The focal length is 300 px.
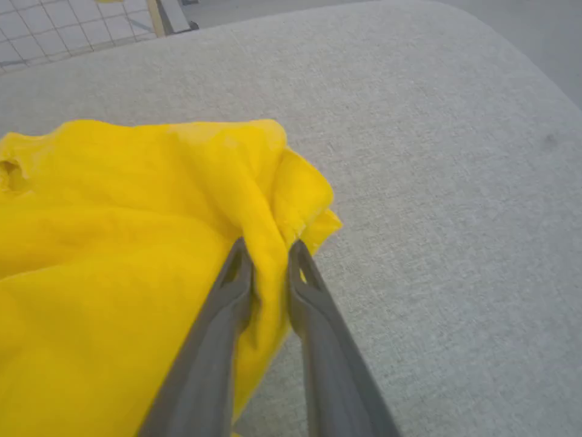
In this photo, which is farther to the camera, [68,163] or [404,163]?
[404,163]

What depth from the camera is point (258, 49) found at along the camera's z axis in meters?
0.232

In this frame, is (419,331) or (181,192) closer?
(181,192)

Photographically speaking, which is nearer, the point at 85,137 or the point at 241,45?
the point at 85,137

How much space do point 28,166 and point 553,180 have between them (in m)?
0.328

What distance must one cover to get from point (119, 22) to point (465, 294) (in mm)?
785

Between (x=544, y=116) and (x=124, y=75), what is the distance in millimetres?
322

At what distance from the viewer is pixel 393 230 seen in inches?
6.92

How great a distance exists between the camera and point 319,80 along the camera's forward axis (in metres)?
0.222

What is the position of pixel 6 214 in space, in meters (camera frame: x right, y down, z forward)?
(-0.131, -0.002, 0.121)

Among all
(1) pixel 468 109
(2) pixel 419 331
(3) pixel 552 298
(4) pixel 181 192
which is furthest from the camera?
(1) pixel 468 109

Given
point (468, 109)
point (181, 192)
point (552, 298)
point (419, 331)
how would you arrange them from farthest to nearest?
point (468, 109) > point (552, 298) > point (419, 331) > point (181, 192)

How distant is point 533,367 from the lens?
0.159 m

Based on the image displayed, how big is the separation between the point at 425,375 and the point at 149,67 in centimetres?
26.0

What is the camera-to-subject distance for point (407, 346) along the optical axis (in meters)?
0.150

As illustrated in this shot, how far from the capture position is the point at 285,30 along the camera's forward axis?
0.250 metres

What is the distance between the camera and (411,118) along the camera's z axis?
219 millimetres

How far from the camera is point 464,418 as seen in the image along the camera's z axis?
0.142 metres

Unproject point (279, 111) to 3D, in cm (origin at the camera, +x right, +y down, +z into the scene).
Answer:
(-0.8, -7.2, 20.1)

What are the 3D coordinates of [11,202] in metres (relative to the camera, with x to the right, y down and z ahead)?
(-0.138, -0.008, 0.131)

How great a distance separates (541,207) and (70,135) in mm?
284

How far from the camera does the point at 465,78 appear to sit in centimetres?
25.0

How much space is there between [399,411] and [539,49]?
1145 mm
